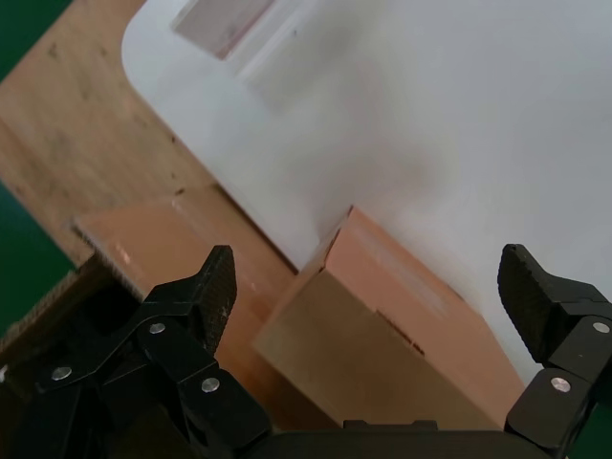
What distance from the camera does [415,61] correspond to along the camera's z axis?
380 millimetres

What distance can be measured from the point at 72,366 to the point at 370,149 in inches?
13.54

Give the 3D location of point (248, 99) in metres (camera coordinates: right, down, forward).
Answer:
(-0.054, -0.123, 0.400)

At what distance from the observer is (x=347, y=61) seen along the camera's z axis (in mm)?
384

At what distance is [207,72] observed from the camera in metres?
0.396

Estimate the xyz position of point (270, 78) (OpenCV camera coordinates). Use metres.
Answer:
(-0.033, -0.141, 0.394)

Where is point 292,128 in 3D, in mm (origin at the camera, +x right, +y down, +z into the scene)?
(-13, -97, 403)

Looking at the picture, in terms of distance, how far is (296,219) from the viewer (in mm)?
424

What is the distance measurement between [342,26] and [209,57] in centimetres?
12.6

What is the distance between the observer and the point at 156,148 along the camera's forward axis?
1.446 feet

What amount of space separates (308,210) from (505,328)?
251 millimetres

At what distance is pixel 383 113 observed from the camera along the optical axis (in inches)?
15.48

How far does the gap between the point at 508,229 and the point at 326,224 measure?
18.6 centimetres

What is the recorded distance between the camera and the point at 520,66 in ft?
1.225

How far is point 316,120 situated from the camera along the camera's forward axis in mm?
400

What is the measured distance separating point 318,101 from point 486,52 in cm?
16.1

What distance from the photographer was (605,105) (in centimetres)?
37.5

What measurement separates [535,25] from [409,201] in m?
0.194
